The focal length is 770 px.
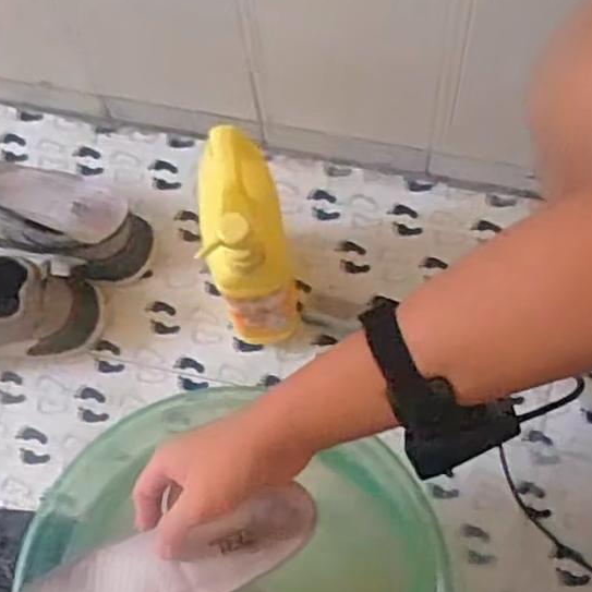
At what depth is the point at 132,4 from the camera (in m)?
0.832

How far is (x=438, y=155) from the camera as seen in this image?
93.4cm

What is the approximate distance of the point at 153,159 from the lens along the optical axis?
99.2 cm

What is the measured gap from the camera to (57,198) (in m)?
0.856

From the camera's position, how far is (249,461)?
0.448 meters

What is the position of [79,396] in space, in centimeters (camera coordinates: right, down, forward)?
(-24.6, 11.7, 87.7)

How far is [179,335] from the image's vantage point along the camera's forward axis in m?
0.895

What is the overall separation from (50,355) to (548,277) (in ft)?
2.219

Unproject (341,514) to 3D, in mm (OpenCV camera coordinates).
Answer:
(40, 188, 636)

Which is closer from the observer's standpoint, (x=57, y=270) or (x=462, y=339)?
(x=462, y=339)

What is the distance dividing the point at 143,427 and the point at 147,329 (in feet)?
1.003

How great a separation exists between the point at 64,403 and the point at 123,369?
0.251ft

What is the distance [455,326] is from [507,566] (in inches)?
18.72

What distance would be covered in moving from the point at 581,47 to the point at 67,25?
0.624 m

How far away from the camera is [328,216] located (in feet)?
3.123

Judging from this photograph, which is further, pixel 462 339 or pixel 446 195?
pixel 446 195

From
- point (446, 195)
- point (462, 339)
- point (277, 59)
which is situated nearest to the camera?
point (462, 339)

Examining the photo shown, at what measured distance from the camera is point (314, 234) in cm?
94.0

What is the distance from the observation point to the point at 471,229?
93.2 centimetres

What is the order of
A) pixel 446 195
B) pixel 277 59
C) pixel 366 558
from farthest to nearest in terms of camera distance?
pixel 446 195 > pixel 277 59 > pixel 366 558

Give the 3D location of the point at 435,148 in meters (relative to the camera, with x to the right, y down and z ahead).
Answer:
(0.163, -0.164, 0.927)

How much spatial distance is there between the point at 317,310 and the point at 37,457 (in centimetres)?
35.2
